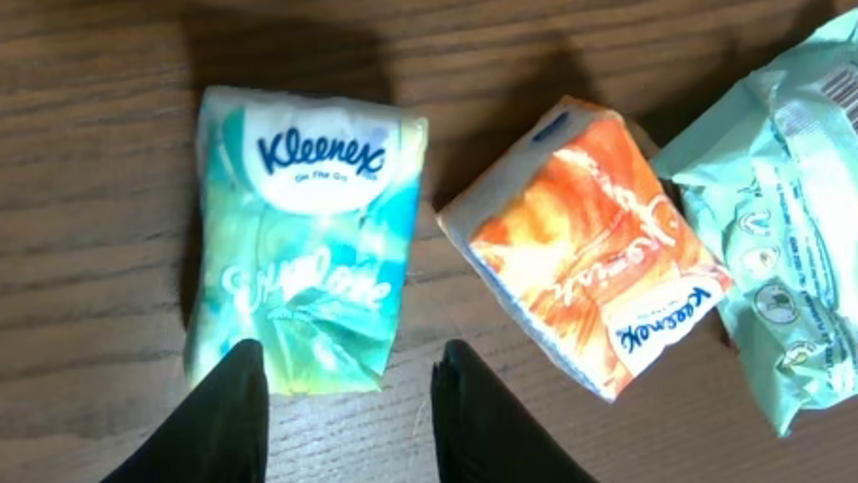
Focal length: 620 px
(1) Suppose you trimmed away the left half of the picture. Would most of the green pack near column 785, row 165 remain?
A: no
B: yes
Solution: B
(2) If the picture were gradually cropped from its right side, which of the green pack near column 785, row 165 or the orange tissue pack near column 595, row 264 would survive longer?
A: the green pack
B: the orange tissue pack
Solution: B
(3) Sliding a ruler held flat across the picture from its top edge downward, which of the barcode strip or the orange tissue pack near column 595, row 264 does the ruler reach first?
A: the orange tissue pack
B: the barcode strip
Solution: B
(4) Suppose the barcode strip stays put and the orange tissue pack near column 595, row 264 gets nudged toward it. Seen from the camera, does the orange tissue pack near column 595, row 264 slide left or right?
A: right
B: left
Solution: A
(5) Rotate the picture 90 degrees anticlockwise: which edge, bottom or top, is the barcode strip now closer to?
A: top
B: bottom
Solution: A
